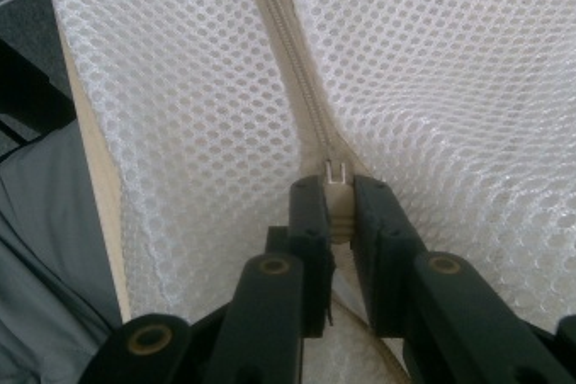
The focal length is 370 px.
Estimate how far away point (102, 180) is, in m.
0.139
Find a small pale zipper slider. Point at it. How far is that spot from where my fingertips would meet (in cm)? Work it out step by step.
Where the fingertips would meet: pixel (330, 208), depth ≈ 11.2 cm
Small pale zipper slider: pixel (338, 179), depth ≈ 9.8 cm
Ahead = object depth - fingertip depth = 9.8 - 11.2 = -1.4 cm
Right of the fingertips ≈ 0.1 cm
Down from the fingertips ≈ -0.9 cm
Straight-line distance = sqrt(ahead^2 + right^2 + down^2) = sqrt((-1.4)^2 + 0.1^2 + (-0.9)^2) = 1.7 cm
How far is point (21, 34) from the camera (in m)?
0.901
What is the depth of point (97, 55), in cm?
9.4
